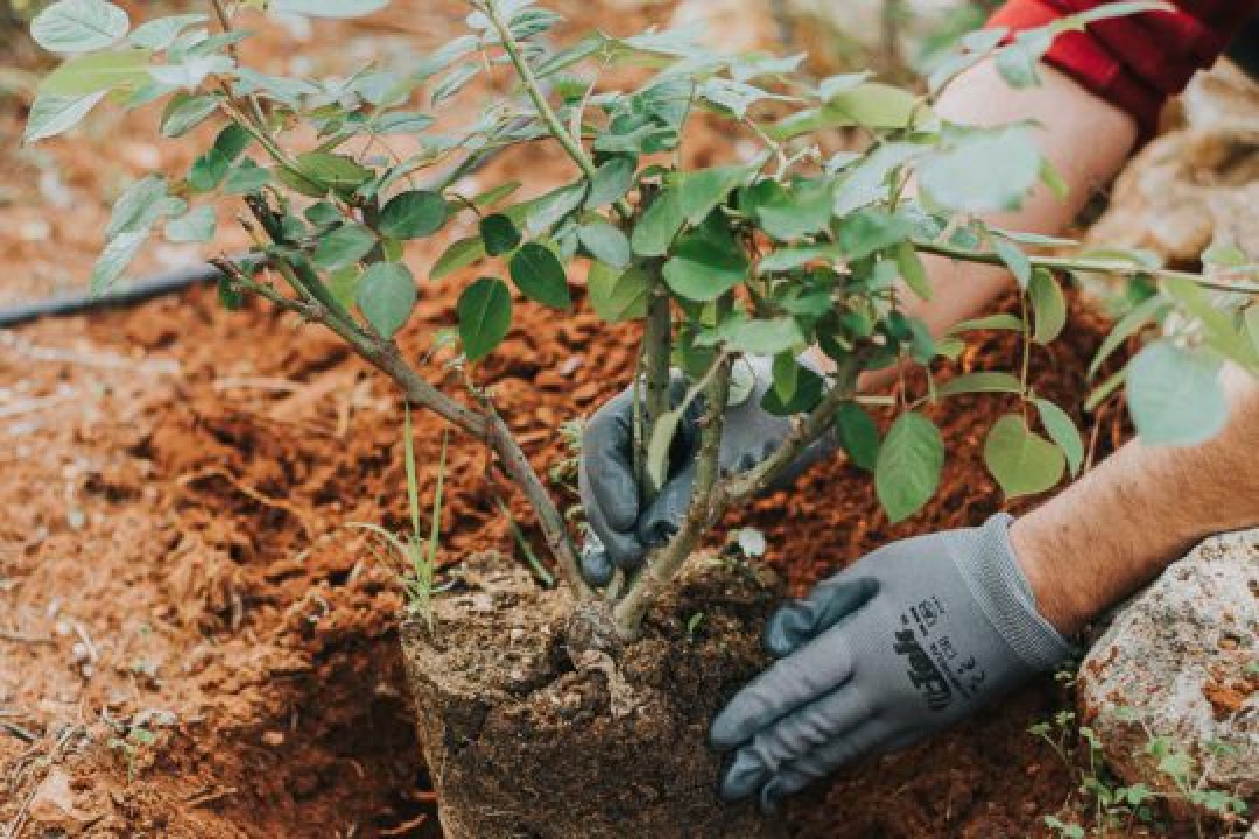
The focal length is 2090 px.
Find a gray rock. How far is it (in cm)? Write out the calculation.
Position in the image: (1185, 674)
Edges: (1159, 788), (1215, 537)
Apparent size = √((1215 − 1159)² + (788 − 537)²) = 257 px
Actual size ≈ 13.7 cm
Depth = focal length × actual size / apparent size = 2090 × 13.7 / 257 = 111.4 cm
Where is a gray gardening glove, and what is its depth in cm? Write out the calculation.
Position in the image: (884, 660)
Edges: (721, 786), (1020, 576)
Apparent size = √((1020 − 721)² + (786 − 576)²) = 365 px
Actual size ≈ 20.5 cm
Depth = focal length × actual size / apparent size = 2090 × 20.5 / 365 = 117.4 cm
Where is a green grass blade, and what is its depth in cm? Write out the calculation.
Position in the image: (437, 506)
Edges: (430, 581), (446, 429)
Apparent size = √((446 − 430)² + (581 − 429)²) = 153 px
Actual size ≈ 8.5 cm
Depth = focal length × actual size / apparent size = 2090 × 8.5 / 153 = 116.1 cm
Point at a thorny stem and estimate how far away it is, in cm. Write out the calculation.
Position in the image: (427, 399)
Edges: (250, 208), (591, 590)
Apparent size = √((591 − 250)² + (590 − 208)²) = 512 px
Actual size ≈ 26.8 cm
Depth = focal length × actual size / apparent size = 2090 × 26.8 / 512 = 109.4 cm
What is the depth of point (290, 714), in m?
1.273
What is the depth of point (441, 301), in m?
1.543
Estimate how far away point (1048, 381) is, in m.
1.381
